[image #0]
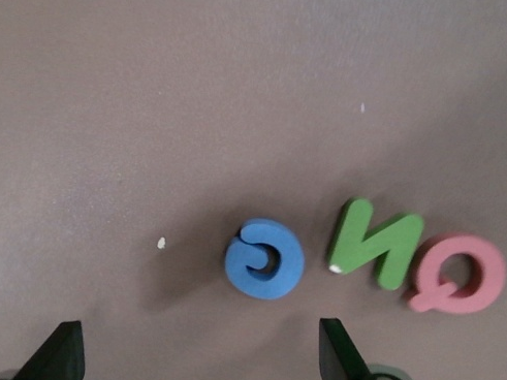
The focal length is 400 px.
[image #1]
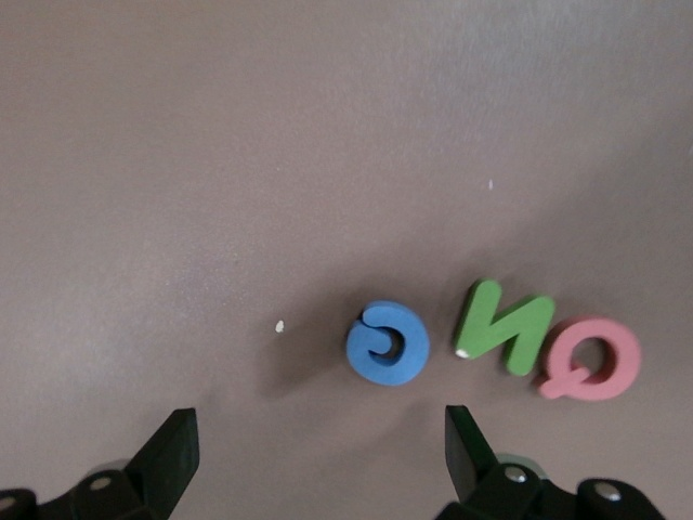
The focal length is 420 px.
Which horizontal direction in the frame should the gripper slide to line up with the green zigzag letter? Right.
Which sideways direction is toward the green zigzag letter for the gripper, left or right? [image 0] Right.
